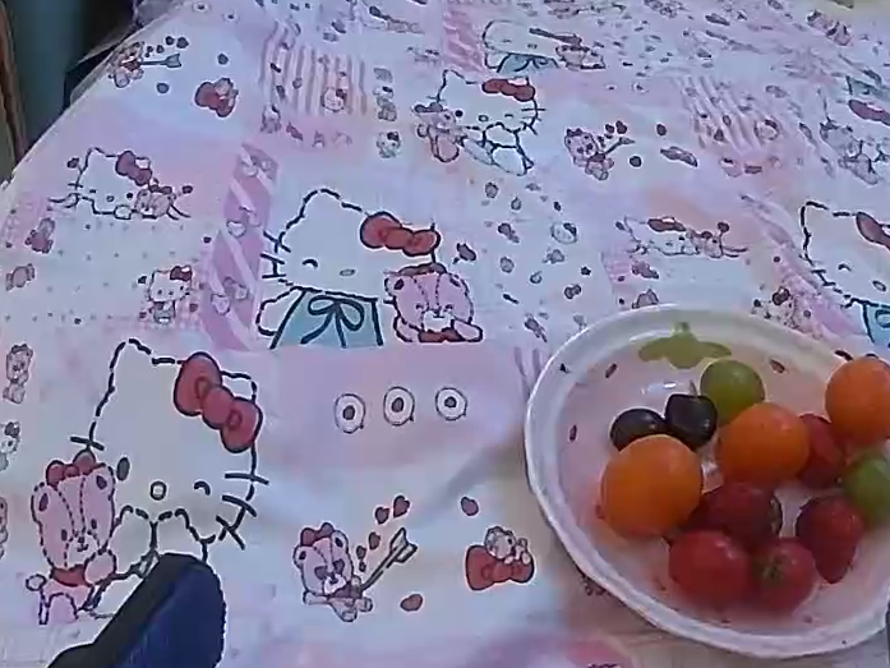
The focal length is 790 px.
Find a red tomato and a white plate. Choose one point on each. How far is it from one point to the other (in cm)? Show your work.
Red tomato: at (708, 566), depth ≈ 29.6 cm
White plate: at (600, 376), depth ≈ 37.8 cm
Offset in the image plane ≈ 8.1 cm
Depth offset = 37.8 - 29.6 = 8.2 cm
Distance = sqrt(offset in the image plane^2 + depth offset^2) = sqrt(8.1^2 + 8.2^2) = 11.5 cm
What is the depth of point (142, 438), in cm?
29.1
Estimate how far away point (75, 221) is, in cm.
34.9
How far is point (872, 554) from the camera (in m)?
0.328
